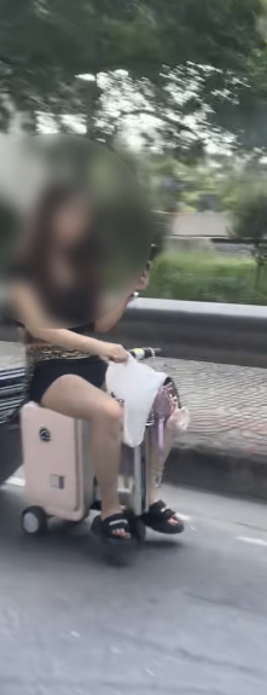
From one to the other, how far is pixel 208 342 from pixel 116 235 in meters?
2.11

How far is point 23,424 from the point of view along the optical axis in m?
3.93

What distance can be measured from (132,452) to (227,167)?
3.30 m

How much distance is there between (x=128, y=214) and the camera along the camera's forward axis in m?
3.26

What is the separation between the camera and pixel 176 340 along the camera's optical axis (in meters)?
5.34

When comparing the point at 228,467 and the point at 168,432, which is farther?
the point at 228,467

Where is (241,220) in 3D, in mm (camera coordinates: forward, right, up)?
(6066, 628, 741)

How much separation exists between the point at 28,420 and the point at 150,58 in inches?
147

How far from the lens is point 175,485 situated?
16.1 feet

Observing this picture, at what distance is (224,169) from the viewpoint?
651 centimetres

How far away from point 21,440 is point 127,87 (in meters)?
2.62

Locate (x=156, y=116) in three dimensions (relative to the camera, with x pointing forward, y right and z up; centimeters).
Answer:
(577, 13, 128)

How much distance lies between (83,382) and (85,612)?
0.83 metres

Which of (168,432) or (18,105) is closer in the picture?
(168,432)

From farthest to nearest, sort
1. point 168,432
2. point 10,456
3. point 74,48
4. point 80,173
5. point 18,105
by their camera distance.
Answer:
point 74,48 > point 18,105 > point 10,456 > point 168,432 > point 80,173

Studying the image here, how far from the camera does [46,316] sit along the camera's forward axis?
11.0 ft

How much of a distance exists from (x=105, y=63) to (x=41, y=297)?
11.2 ft

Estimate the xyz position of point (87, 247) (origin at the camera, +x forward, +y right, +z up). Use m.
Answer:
(3.18, -0.14, 0.31)

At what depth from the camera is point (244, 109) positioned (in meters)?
7.10

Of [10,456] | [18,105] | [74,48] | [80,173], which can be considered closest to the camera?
[80,173]

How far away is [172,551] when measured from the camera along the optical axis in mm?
3845

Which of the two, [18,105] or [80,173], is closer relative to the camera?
[80,173]

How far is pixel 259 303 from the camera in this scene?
5.69 meters
